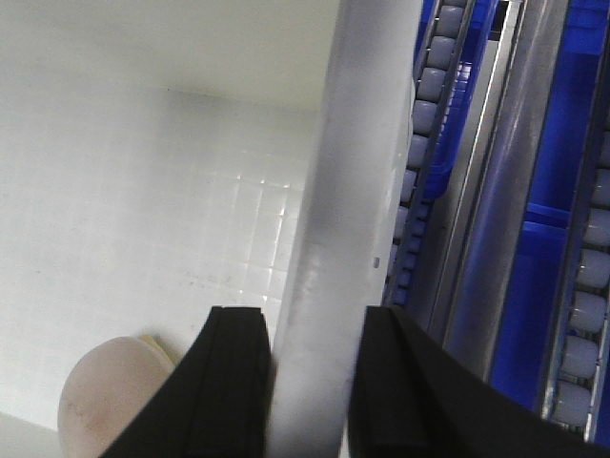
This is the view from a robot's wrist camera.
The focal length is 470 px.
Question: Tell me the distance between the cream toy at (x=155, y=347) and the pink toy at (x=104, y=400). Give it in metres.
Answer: Roughly 0.046 m.

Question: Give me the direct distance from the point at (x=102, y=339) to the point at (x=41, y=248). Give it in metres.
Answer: About 0.082 m, straight-line.

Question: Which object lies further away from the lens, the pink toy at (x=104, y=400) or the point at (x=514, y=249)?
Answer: The point at (x=514, y=249), I'd say.

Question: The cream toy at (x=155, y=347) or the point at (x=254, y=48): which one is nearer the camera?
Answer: The point at (x=254, y=48), it seems.

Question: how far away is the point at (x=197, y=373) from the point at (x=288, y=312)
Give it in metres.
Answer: It's about 0.021 m.

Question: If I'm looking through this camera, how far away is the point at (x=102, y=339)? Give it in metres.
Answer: 0.331 m, roughly.

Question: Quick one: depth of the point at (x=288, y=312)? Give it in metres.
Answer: Roughly 0.096 m.

